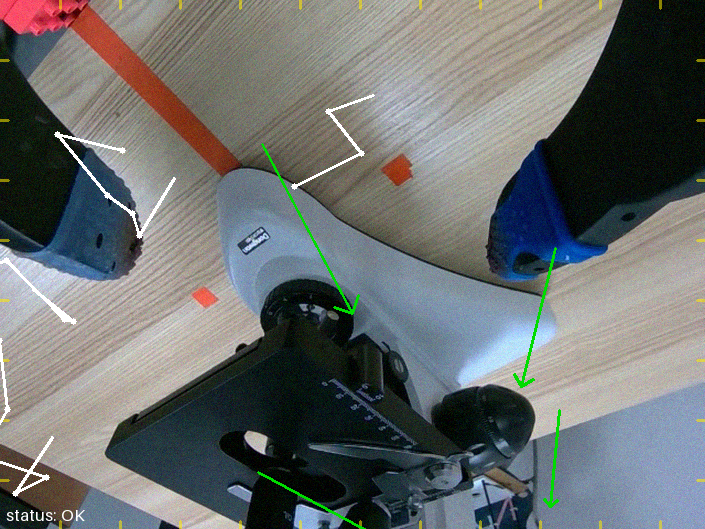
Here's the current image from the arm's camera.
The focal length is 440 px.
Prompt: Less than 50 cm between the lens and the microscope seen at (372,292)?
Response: yes

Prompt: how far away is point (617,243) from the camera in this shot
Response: Point (617,243) sits about 35.5 cm away.

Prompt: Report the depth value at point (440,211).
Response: The camera is 34.3 cm from point (440,211).

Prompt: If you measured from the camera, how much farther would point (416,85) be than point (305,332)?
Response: About 9.9 cm.

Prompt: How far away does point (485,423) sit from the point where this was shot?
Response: About 26.9 cm from the camera.

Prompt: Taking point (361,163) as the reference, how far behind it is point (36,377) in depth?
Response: It's 17.2 cm farther away.

